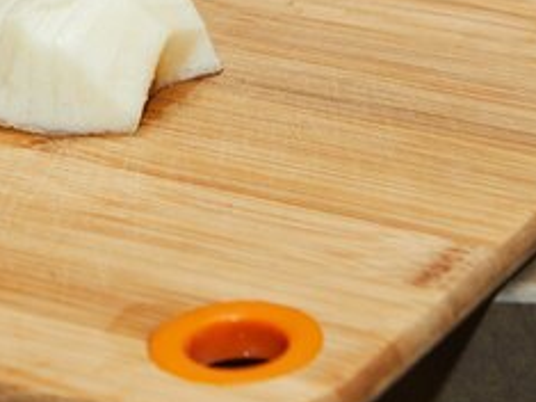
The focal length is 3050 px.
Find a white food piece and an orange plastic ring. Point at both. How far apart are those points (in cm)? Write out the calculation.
White food piece: at (80, 44), depth ≈ 93.4 cm
Orange plastic ring: at (236, 343), depth ≈ 82.2 cm
Gap in the image plane ≈ 8.8 cm
Depth gap = 93.4 - 82.2 = 11.2 cm
Straight-line distance = √(gap in the image plane² + depth gap²) = √(8.8² + 11.2²) = 14.2 cm
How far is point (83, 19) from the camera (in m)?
0.942
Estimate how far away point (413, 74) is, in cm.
94.2
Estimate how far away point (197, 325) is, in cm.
82.2
